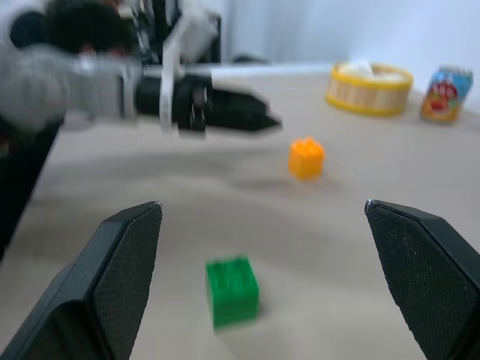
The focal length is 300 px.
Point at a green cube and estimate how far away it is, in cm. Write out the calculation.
Location: (232, 286)
Opposite edges: (225, 259), (239, 321)
Span in pixels = √((239 - 225)² + (321 - 259)²) = 64 px
Physical span ≈ 4.3 cm
Depth = focal length · physical span / span in pixels = 300 · 4.3 / 64 = 20.2 cm
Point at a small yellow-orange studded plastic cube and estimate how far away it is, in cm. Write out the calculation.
Location: (307, 153)
Opposite edges: (303, 179), (309, 138)
Span in pixels = √((309 - 303)² + (179 - 138)²) = 41 px
Physical span ≈ 5.4 cm
Depth = focal length · physical span / span in pixels = 300 · 5.4 / 41 = 39.5 cm
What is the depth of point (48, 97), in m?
0.273
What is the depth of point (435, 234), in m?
0.071
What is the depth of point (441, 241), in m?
0.069
